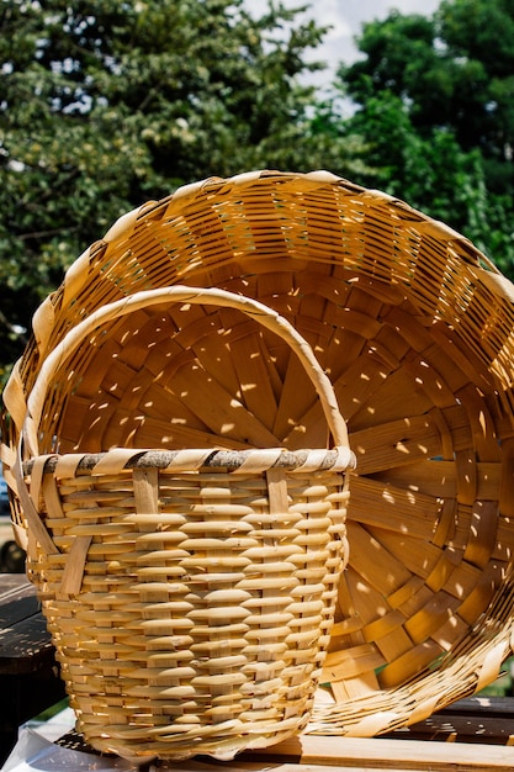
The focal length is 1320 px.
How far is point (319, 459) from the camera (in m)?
0.96
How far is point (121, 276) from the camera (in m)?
1.18
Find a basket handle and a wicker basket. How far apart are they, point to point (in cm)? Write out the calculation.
Basket handle: pixel (187, 297), depth: about 104.8 cm
Wicker basket: pixel (185, 549), depth: about 92.7 cm
Gap in the image plane: about 18.5 cm
Depth gap = 104.8 - 92.7 = 12.1 cm
Distance = sqrt(gap in the image plane^2 + depth gap^2) = sqrt(18.5^2 + 12.1^2) = 22.1 cm
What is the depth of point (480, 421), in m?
1.29
